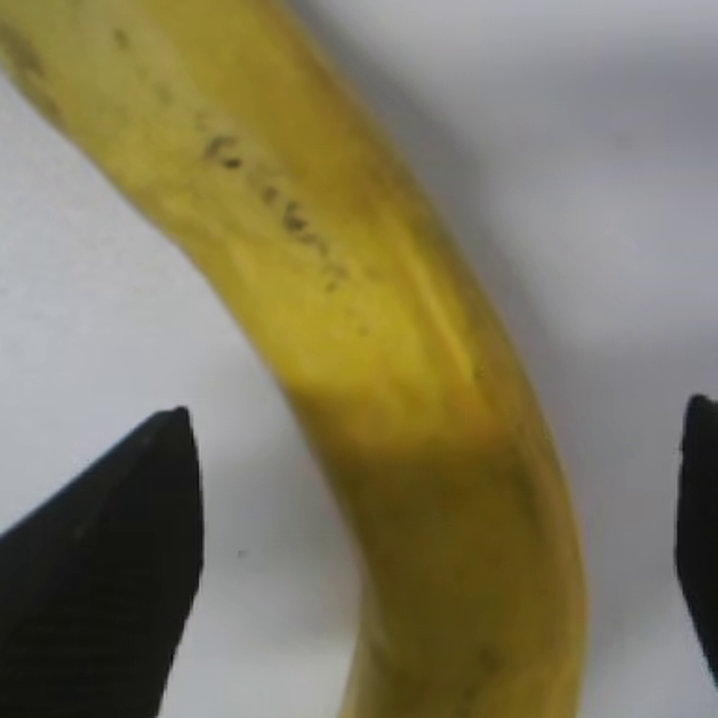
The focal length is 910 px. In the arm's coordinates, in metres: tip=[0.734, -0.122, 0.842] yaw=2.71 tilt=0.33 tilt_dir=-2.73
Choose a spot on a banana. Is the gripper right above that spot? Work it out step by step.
Banana: pixel (356, 313)
Spot straight below the gripper: (432, 455)
Offset right in the picture: about -0.010 m
Offset up in the picture: about 0.020 m
Picture right, in the arm's axes = (cos(yaw), sin(yaw)) = (cos(2.71), sin(2.71)) = (-0.908, 0.418)
Picture up, in the arm's axes = (-sin(yaw), cos(yaw)) = (-0.418, -0.908)
Move = offset right * picture right + offset up * picture up = -0.010 * (-0.908, 0.418) + 0.020 * (-0.418, -0.908) = (0.001, -0.022) m
New position = tip + move = (0.734, -0.122) + (0.001, -0.022) = (0.735, -0.144) m
Distance to move = sqrt(0.001^2 + (-0.022)^2) = 0.022 m
Lined up (within 0.02 m)? 0.022 >= 0.02, so no
